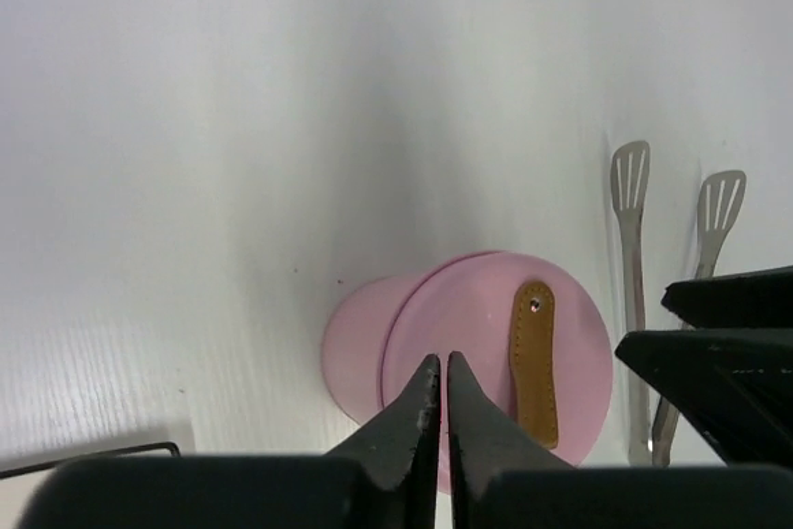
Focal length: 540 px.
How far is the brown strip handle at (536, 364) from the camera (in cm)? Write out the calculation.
Physical size ≈ 1.8 cm
Edge pixels: (510, 365), (553, 364)
Apparent size = √((553 − 510)² + (365 − 364)²) = 43 px
Distance from the camera = focal length × physical size / apparent size = 540 × 1.8 / 43 = 22.6 cm
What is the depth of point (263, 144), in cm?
33.7
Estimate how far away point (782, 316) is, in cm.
19.5
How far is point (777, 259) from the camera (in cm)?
52.8
